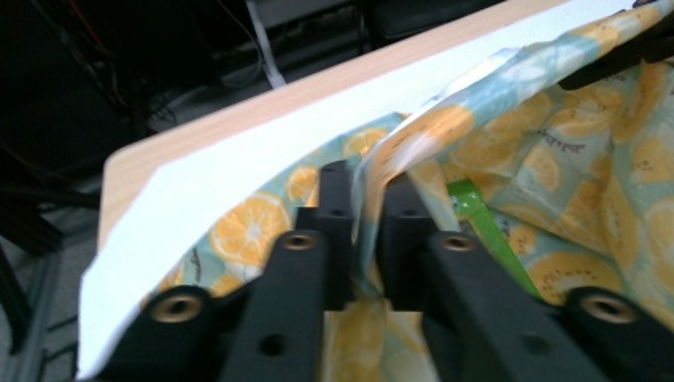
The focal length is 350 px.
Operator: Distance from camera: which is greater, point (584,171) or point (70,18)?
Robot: Point (70,18).
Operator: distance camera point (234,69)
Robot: About 71.2 inches.
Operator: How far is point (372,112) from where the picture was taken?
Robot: About 14.0 inches.
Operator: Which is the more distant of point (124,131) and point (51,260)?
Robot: Point (124,131).
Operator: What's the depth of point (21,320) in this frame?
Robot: About 37.9 inches.
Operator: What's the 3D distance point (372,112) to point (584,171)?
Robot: About 7.9 inches.
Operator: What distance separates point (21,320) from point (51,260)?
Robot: About 9.0 inches.
